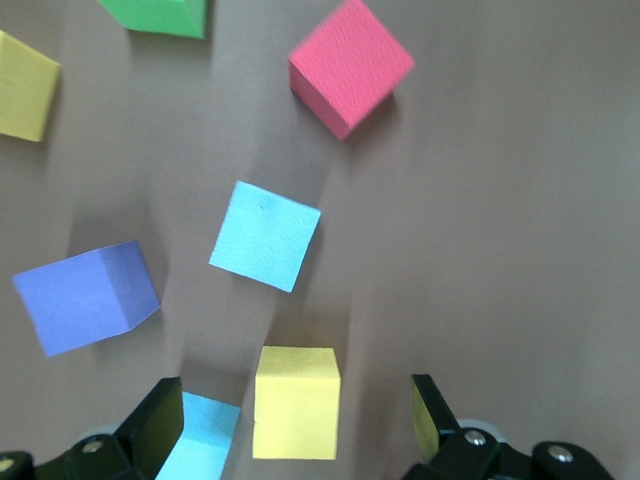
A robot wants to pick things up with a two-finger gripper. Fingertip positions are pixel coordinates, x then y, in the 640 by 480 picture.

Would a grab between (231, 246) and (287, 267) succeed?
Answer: No

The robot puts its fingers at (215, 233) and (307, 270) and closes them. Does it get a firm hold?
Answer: Yes

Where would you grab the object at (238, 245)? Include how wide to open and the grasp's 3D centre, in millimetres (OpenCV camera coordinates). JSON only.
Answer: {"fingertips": [[217, 214], [318, 251]], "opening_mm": 80, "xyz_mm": [-40, -6, 288]}

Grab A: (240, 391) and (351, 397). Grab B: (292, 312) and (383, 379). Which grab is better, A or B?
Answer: A

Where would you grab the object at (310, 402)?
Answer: [[244, 397], [347, 399]]

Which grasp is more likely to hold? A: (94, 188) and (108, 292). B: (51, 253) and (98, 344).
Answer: B

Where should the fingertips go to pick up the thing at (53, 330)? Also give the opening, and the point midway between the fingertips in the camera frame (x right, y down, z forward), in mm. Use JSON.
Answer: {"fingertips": [[72, 241], [108, 344]], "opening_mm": 82, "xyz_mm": [-174, 40, 288]}

